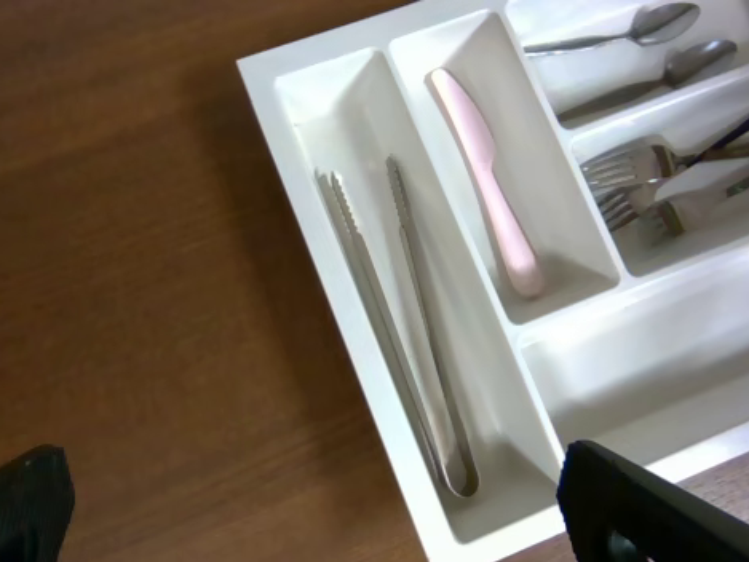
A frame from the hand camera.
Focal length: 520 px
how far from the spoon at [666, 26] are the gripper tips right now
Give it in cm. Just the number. 44.9
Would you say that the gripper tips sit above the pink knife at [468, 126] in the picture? no
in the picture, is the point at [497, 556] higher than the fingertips no
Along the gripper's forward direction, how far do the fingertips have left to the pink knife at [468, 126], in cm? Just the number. 31.4
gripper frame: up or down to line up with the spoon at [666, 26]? up
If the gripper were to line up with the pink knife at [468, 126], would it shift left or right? right
